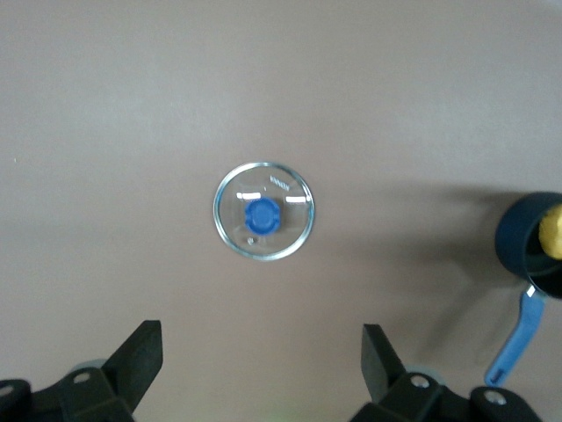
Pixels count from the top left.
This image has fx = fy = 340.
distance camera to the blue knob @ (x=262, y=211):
53.5 centimeters
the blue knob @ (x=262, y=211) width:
5.3 centimeters
